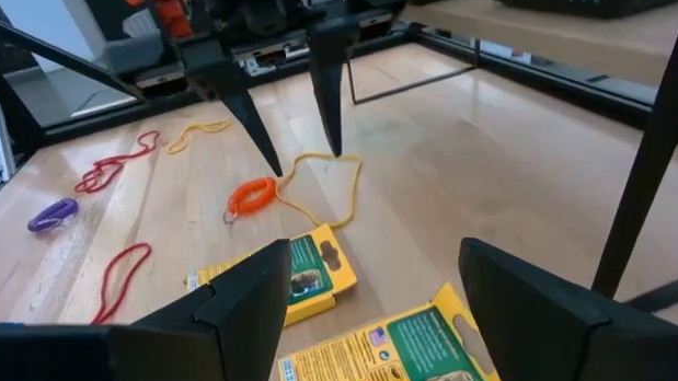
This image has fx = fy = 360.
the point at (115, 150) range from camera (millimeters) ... 553
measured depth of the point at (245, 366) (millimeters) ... 71
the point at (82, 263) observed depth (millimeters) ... 335
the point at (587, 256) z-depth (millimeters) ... 238
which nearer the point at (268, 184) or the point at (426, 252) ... point at (426, 252)
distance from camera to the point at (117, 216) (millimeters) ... 393
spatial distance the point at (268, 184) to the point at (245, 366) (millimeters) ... 314
